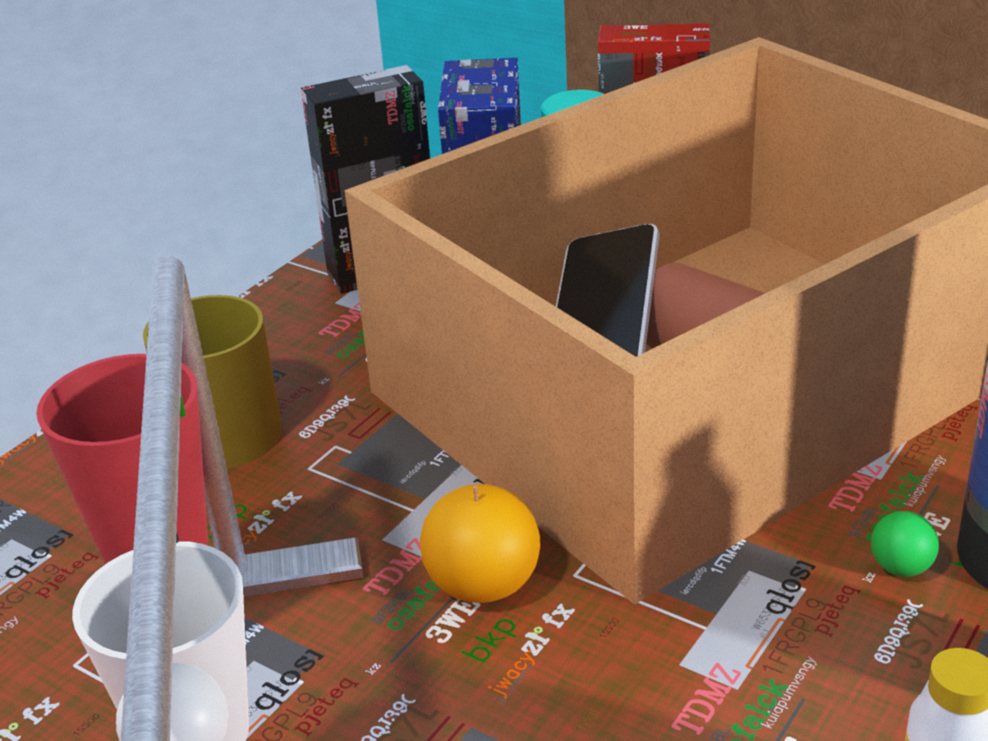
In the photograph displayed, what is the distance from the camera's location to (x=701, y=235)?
1.20m

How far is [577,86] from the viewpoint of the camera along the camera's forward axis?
5.167ft

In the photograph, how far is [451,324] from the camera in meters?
0.92

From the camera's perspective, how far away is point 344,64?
3.22 meters

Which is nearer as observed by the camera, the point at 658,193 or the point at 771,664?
the point at 771,664

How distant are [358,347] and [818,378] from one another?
0.39 metres

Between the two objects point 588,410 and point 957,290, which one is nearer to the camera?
point 588,410

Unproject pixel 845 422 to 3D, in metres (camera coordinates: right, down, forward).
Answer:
(0.229, 0.034, 0.917)

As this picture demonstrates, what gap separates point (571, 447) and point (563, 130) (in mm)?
303

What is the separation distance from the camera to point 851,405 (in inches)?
35.94

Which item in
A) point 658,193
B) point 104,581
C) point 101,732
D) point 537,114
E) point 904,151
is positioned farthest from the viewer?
point 537,114

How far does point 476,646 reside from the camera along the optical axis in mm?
838

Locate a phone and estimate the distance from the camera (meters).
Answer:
[612,284], 1.028 meters

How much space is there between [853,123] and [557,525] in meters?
0.42

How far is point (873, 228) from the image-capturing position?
1116 mm

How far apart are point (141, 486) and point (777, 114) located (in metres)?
0.72

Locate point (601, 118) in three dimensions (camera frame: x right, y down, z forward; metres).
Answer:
(0.082, -0.192, 1.070)

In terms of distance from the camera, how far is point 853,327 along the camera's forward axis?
0.88 metres
